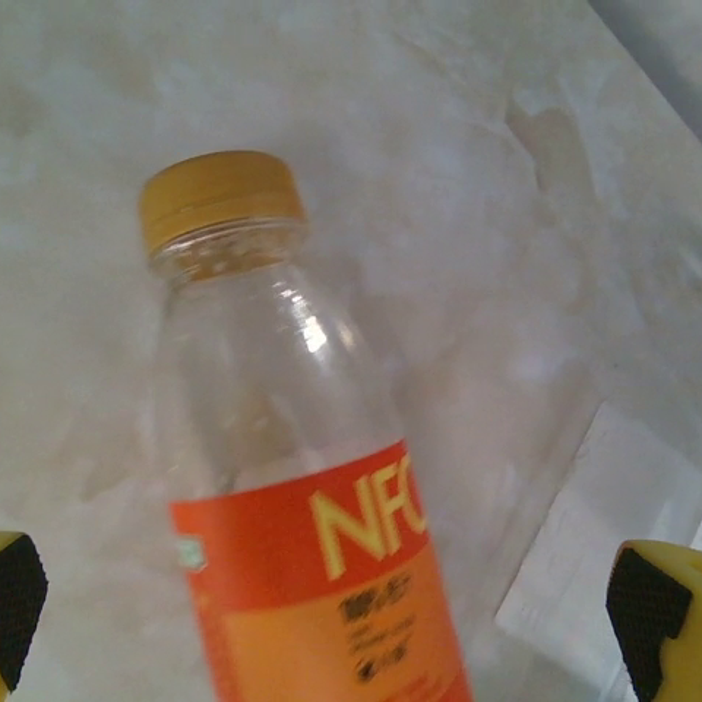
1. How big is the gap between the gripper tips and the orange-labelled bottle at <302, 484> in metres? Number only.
0.021
